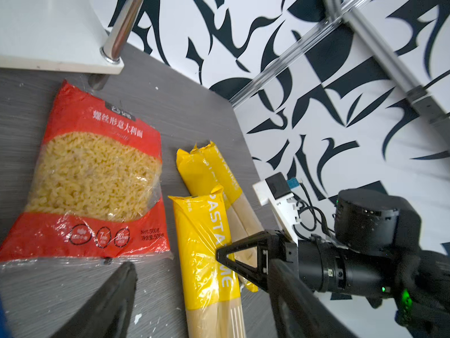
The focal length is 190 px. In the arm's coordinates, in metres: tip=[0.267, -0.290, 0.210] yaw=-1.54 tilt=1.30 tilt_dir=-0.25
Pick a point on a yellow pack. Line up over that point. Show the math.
Yellow pack: pixel (209, 280)
Going straight down, the gripper lands at: (69, 308)
Gap right in the picture ≈ 0.153 m
Gap up in the picture ≈ 0.037 m
Picture right, in the arm's axes = (cos(yaw), sin(yaw)) = (cos(-1.54), sin(-1.54)) = (0.031, -1.000)
Picture up, in the arm's axes = (-sin(yaw), cos(yaw)) = (1.000, 0.031)
Move = gap right · picture right + gap up · picture up = 0.153 · (0.031, -1.000) + 0.037 · (1.000, 0.031) = (0.042, -0.152) m
New position = tip + move = (0.267, -0.290) + (0.042, -0.152) = (0.309, -0.442) m
Distance to move = √(0.042² + (-0.152)²) = 0.158 m
Lined up before moving (within 0.02 m)? 0.158 ≥ 0.02, so no
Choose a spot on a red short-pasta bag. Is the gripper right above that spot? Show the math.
Red short-pasta bag: pixel (94, 213)
Going straight down, the gripper lands at: (69, 308)
Gap right in the picture ≈ -0.017 m (measured parallel to the ground, though from here the point appears right of the landing spot)
Gap up in the picture ≈ 0.082 m
Picture right, in the arm's axes = (cos(yaw), sin(yaw)) = (cos(-1.54), sin(-1.54)) = (0.031, -1.000)
Picture up, in the arm's axes = (-sin(yaw), cos(yaw)) = (1.000, 0.031)
Move = gap right · picture right + gap up · picture up = -0.017 · (0.031, -1.000) + 0.082 · (1.000, 0.031) = (0.081, 0.020) m
New position = tip + move = (0.267, -0.290) + (0.081, 0.020) = (0.348, -0.270) m
Distance to move = √(0.081² + 0.020²) = 0.083 m
Lined up (within 0.02 m)? 0.083 ≥ 0.02, so no
